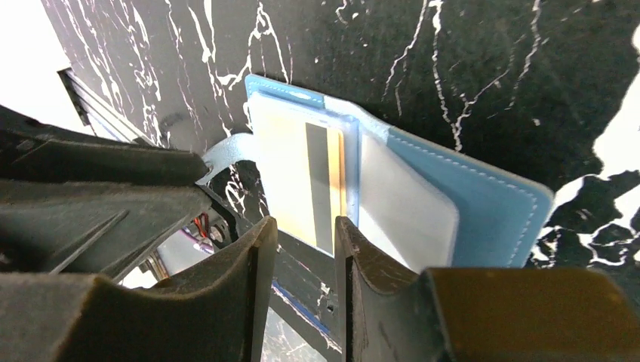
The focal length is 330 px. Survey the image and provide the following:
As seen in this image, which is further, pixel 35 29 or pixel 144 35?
pixel 35 29

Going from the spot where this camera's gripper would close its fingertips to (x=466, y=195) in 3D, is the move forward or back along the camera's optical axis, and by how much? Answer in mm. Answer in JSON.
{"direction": "back", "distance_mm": 29}

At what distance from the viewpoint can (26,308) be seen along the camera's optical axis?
31 millimetres

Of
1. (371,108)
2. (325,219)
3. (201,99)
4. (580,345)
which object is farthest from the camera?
(201,99)

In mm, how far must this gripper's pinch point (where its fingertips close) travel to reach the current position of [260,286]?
43

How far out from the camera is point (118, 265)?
0.517 ft

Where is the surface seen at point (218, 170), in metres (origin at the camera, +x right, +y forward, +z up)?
(-0.084, 0.269, 0.011)

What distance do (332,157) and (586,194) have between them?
0.325 feet

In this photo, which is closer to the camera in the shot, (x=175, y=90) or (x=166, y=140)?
(x=175, y=90)

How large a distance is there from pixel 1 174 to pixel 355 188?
0.17 meters

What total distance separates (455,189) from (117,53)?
1.106 ft

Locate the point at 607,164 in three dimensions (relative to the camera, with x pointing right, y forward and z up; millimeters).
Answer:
(83, 93, 6)

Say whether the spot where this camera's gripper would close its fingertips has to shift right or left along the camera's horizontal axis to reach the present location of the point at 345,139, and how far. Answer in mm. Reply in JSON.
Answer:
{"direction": "right", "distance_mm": 19}

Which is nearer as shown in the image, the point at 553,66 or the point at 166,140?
the point at 553,66

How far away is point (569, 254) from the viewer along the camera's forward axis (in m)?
0.11

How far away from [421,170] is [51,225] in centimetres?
15.6

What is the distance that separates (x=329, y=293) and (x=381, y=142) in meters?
0.16

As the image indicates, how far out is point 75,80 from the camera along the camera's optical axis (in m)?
0.48

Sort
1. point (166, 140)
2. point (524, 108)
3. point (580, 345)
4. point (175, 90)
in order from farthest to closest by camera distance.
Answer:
1. point (166, 140)
2. point (175, 90)
3. point (524, 108)
4. point (580, 345)

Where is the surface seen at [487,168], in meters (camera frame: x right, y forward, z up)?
(0.058, 0.114, 0.006)

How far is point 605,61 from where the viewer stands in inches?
3.27

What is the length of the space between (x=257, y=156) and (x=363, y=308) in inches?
6.14

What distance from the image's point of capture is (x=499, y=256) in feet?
0.41

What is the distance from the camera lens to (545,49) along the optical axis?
0.296ft

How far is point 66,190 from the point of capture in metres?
0.13

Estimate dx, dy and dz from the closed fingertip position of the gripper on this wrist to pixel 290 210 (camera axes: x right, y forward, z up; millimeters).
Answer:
(-11, 60, 1)

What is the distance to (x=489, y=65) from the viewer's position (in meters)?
0.10
